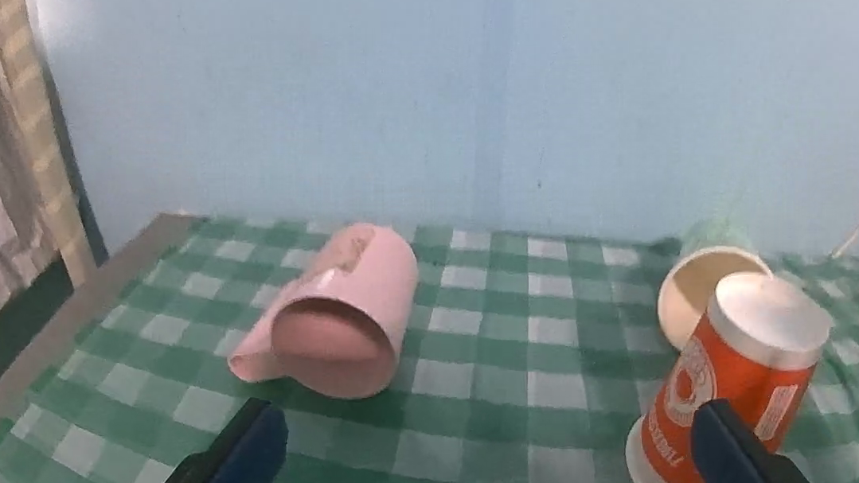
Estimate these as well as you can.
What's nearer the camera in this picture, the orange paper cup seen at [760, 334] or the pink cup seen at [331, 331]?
Should be the orange paper cup.
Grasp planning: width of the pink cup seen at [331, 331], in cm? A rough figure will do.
It measures about 7 centimeters.
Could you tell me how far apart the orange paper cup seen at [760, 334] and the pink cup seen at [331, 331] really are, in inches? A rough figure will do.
Roughly 9 inches.
